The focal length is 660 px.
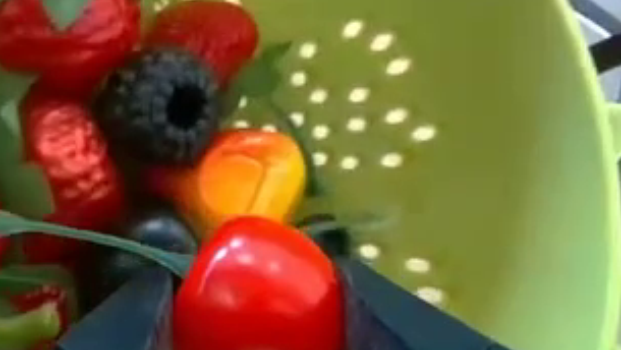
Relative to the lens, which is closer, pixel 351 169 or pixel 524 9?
pixel 524 9

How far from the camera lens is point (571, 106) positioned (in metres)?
0.13

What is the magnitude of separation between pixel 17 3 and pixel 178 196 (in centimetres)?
4.8

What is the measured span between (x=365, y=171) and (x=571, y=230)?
0.04 metres

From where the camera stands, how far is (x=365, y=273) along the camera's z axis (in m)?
0.10

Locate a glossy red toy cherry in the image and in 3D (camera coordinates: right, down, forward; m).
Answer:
[255,308], at (-0.008, 0.019, 0.096)

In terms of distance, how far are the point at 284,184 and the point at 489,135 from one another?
1.67 inches

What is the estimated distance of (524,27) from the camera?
133mm

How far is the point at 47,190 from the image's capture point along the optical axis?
114 millimetres

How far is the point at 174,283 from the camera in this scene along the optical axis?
0.10 meters

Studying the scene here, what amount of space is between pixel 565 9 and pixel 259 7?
6.3cm

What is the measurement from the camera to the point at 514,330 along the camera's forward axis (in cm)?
13.0

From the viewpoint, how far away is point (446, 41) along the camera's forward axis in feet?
0.47

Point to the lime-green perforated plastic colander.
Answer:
[532,190]

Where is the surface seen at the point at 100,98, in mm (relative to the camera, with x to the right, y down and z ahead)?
(-41, -15, 126)

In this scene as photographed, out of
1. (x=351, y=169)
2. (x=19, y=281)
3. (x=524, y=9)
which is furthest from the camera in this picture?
(x=351, y=169)

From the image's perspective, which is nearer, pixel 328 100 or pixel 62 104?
pixel 62 104

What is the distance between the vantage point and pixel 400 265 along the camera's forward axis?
0.487 feet

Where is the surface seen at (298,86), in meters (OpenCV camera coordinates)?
(-0.003, -0.021, 0.158)
